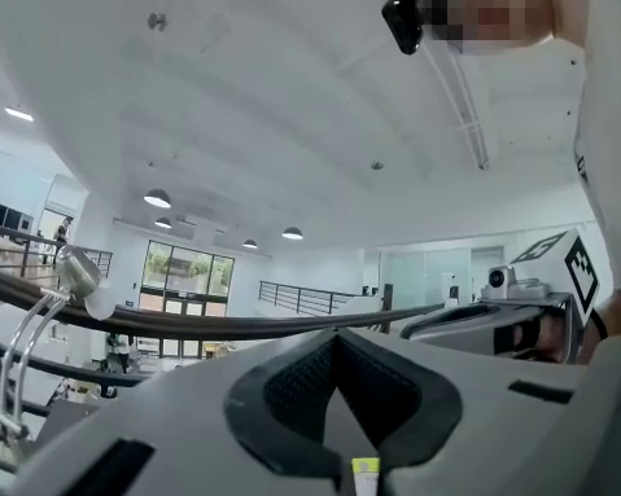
How far away from the viewer does pixel (495,231) sit?
[a] 1.27 m
[b] 10.91 m
[c] 5.32 m
[d] 2.60 m
Answer:
[d] 2.60 m
Pixel (450,224) is how far from the camera?
[a] 1.83 m
[b] 3.25 m
[c] 5.79 m
[d] 1.03 m
Answer:
[b] 3.25 m
Which one is farther, camera-wise: pixel (232,134) or pixel (287,176)?
[a] pixel (287,176)
[b] pixel (232,134)
Answer:
[a] pixel (287,176)
depth of pixel (244,131) relative to pixel (274,112), how much more
[a] 0.28 m
[b] 0.46 m
Answer:
[b] 0.46 m
Depth reading at pixel (261,121)?
[a] 9.62 m
[b] 1.64 m
[c] 2.95 m
[d] 5.33 m
Answer:
[c] 2.95 m
Estimate the distance that separates pixel (287,176) and pixel (232,134).
[a] 2.97 m
[b] 1.58 m
[c] 0.84 m
Answer:
[b] 1.58 m
